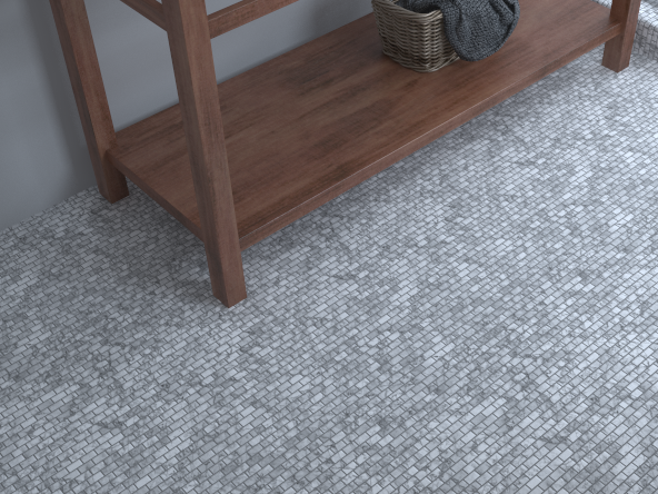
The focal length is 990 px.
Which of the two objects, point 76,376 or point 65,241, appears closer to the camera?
point 76,376

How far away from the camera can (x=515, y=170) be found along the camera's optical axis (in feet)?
8.44

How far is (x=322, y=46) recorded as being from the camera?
2.75 meters

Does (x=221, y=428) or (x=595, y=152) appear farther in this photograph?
(x=595, y=152)

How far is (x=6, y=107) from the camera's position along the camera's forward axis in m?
2.31

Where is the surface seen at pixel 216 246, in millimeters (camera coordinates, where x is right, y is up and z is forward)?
(-242, 1, 2125)

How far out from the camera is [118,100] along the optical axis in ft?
8.25

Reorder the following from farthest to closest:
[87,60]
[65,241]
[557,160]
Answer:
[557,160] → [65,241] → [87,60]

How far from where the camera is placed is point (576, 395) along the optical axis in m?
2.02

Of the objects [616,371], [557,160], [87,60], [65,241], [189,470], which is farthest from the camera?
[557,160]

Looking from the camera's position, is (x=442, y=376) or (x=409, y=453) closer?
(x=409, y=453)

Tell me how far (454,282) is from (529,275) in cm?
18

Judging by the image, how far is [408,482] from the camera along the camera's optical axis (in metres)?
1.88

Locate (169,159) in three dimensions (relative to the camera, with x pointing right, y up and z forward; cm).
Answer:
(-38, 21, 240)

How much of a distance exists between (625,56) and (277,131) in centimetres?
111

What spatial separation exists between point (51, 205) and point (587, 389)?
1.41 metres

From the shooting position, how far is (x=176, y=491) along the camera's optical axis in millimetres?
1892

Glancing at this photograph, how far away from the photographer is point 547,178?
2.54 meters

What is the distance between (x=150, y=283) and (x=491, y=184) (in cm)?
90

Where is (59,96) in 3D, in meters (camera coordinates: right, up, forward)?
(-0.65, 0.36, 2.39)

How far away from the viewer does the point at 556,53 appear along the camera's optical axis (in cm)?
268

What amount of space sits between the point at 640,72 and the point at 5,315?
189 centimetres

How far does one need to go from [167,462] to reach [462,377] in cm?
63
